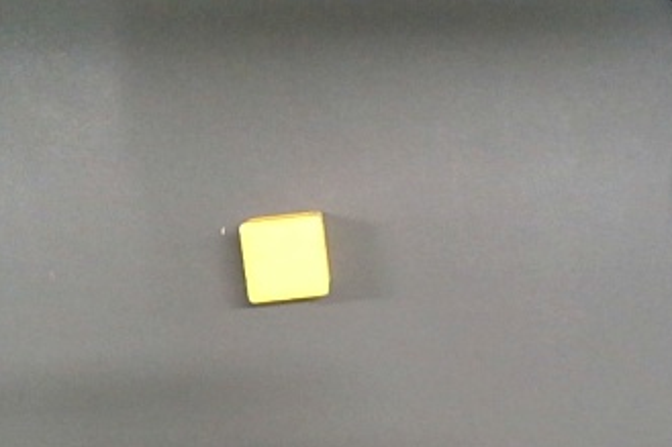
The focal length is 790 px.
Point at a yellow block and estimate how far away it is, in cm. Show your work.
Pixel: (284, 247)
Endpoints: (280, 214), (290, 299)
Size in pixels = √((290 − 280)² + (299 − 214)²) = 86 px
Real size ≈ 5.3 cm
Depth = focal length × real size ÷ size in pixels = 790 × 5.3 ÷ 86 = 48.7 cm
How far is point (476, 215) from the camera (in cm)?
53.5
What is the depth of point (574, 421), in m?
0.562
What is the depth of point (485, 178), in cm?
53.0
